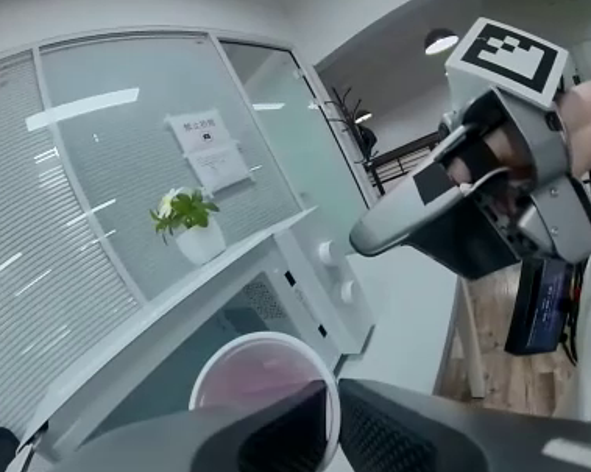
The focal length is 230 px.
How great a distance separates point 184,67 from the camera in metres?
1.242

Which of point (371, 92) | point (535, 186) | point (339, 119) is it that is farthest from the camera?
point (371, 92)

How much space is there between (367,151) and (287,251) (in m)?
2.060

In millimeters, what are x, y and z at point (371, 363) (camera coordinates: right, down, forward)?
(121, 208, 333)

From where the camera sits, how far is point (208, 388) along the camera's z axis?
112 millimetres

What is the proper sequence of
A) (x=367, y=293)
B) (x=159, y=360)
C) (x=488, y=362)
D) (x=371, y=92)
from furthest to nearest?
(x=371, y=92) → (x=488, y=362) → (x=367, y=293) → (x=159, y=360)

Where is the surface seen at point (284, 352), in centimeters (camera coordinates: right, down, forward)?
(-0.7, 6.0, 11.3)

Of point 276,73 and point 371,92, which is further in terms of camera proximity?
point 371,92

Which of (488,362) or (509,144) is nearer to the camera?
(509,144)

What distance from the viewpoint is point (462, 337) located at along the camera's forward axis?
0.589m

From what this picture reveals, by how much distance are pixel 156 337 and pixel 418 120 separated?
3112mm

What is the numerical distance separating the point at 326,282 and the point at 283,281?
6.5 centimetres

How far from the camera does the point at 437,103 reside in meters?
2.243

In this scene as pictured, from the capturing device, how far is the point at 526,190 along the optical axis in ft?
0.325

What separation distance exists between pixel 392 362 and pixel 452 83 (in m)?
0.361

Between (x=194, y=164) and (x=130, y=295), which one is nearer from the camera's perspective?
(x=130, y=295)

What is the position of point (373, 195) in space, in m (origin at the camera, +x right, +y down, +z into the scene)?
(0.796, -0.436, 2.350)

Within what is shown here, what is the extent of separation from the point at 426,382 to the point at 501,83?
1.092 ft

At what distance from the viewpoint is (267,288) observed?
0.320 meters

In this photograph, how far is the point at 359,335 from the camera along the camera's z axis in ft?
1.181

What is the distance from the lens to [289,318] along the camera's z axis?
0.323 meters

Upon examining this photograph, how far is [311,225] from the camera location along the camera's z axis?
348 millimetres

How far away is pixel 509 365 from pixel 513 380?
0.087 m
